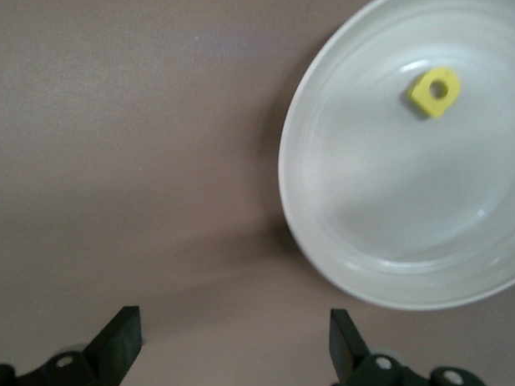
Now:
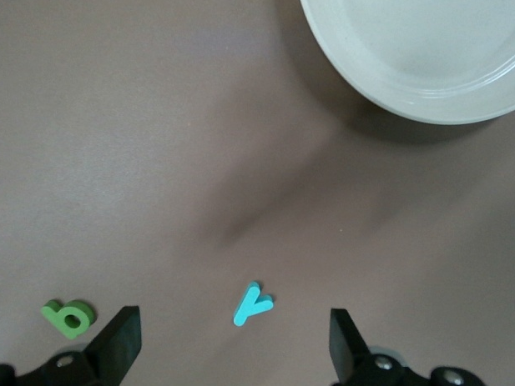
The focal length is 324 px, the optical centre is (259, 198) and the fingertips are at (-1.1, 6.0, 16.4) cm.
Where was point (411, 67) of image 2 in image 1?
[349, 219]
